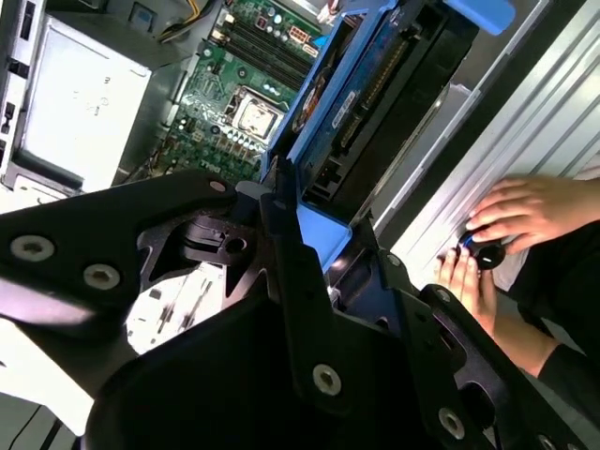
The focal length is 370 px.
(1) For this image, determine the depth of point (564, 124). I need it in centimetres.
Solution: In this image, the depth of point (564, 124) is roughly 48.7 cm.
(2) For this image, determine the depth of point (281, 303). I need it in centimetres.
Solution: In this image, the depth of point (281, 303) is roughly 7.8 cm.
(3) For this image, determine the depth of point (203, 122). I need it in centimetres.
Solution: In this image, the depth of point (203, 122) is roughly 45.0 cm.
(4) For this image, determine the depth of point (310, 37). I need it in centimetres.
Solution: In this image, the depth of point (310, 37) is roughly 40.6 cm.
